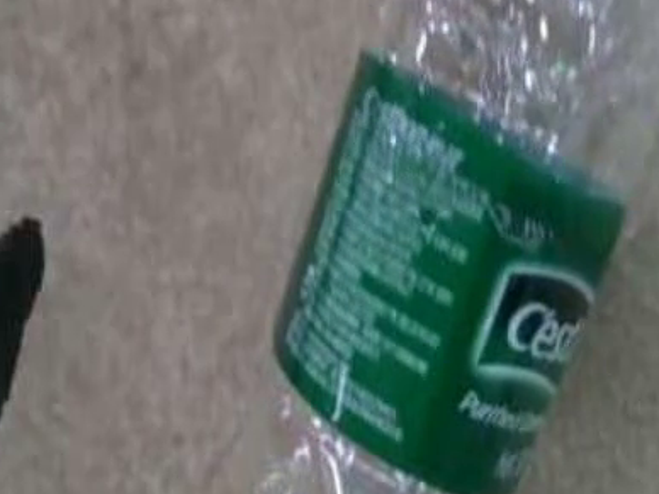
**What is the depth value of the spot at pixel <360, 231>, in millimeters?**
164 millimeters from the camera.

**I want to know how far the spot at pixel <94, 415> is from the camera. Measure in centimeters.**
Estimated at 26.6 centimeters.

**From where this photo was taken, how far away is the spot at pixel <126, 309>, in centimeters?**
The depth is 25.5 centimeters.

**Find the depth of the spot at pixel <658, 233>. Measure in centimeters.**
It's about 19.0 centimeters away.

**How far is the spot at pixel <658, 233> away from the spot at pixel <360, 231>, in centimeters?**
I'd say 7.3 centimeters.

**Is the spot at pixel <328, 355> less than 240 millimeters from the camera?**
yes

